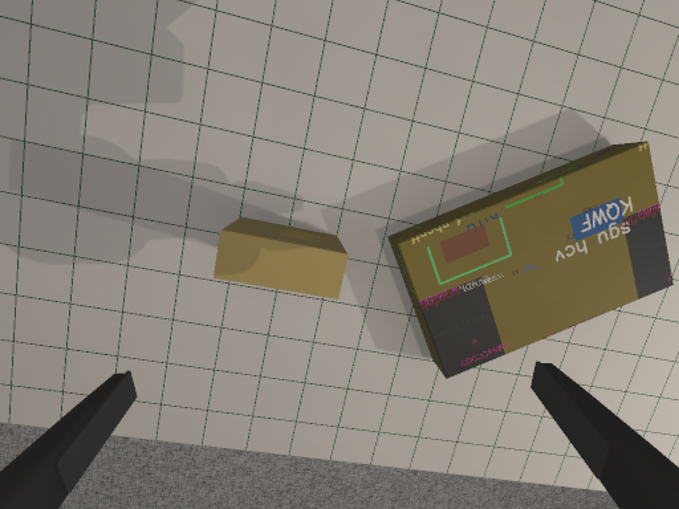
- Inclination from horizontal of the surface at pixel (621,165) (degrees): 0
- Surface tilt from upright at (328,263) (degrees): 90
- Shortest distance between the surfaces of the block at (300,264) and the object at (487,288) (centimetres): 3.7
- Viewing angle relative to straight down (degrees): 13
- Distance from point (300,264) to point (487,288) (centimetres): 13.7
